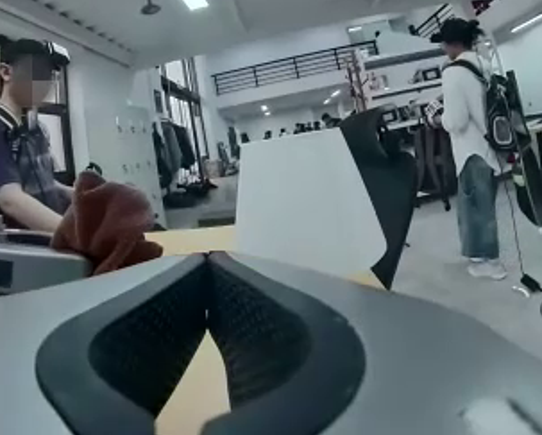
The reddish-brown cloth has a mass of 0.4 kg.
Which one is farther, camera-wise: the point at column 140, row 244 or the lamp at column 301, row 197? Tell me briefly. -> the lamp at column 301, row 197
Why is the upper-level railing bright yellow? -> It isn't; the railing is dark.
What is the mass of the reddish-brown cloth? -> The reddish-brown cloth has a mass of 0.4 kg.
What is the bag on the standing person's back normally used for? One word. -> Carrying
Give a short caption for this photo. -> Gripper's view of a busy workspace
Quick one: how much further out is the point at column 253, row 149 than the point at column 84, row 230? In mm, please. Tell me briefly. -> Around 168 millimeters, I think.
